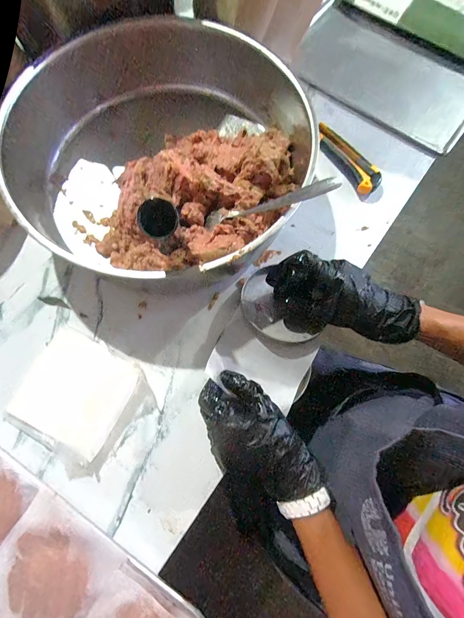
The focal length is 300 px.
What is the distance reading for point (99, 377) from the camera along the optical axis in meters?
0.358

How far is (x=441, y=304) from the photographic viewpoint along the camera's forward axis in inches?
52.37

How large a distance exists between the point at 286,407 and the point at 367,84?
1.818 feet

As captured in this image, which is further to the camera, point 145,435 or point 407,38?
point 407,38

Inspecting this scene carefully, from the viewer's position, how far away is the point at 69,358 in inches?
14.39

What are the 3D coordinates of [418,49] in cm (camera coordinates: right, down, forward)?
(32.6, -45.2, 54.2)

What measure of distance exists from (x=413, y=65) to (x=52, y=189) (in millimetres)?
636

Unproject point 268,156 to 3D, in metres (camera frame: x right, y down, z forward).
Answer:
(0.044, -0.182, 0.364)

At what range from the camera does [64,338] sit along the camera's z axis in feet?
1.216

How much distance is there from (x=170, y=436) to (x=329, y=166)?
1.458 feet

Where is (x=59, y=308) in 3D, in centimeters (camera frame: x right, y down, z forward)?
(-22.7, 0.0, 38.6)

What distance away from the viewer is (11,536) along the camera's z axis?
0.286 m

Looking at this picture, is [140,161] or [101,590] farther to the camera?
[140,161]

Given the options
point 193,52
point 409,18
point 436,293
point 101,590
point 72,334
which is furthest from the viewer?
point 436,293

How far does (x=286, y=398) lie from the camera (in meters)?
0.348

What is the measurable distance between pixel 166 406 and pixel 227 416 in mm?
97

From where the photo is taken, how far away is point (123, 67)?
0.435m

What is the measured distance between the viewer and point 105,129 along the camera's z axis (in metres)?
0.468

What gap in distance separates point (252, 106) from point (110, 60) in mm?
209

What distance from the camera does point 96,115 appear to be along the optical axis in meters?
0.453

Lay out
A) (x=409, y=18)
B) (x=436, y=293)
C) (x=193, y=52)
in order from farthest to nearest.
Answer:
(x=436, y=293) > (x=409, y=18) > (x=193, y=52)

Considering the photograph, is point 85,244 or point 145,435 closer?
point 145,435

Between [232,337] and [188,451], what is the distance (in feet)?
0.464
